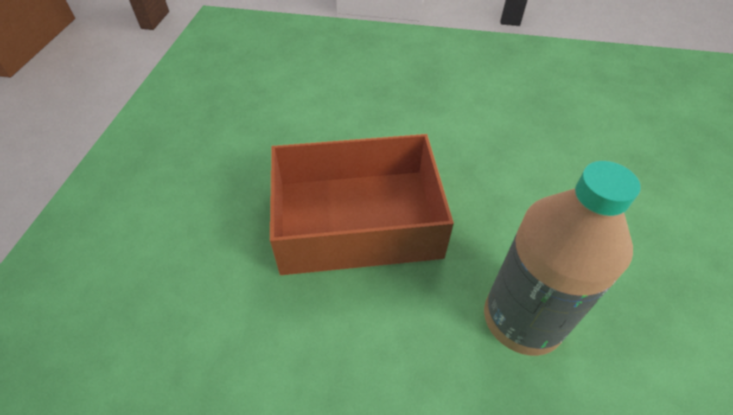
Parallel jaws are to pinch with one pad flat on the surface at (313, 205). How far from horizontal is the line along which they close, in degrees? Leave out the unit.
90
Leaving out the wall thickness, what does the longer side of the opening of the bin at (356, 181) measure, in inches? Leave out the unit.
5.7
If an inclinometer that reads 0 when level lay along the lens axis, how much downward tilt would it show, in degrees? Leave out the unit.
51
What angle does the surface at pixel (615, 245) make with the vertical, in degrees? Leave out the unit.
32
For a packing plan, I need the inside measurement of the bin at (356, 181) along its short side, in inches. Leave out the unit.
4.1
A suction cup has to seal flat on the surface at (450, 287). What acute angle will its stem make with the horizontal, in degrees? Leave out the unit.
90
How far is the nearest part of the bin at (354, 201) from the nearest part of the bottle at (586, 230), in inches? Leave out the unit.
2.0
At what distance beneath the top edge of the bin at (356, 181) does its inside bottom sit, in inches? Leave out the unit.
2.1
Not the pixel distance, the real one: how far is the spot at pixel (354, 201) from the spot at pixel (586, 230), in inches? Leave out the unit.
9.5
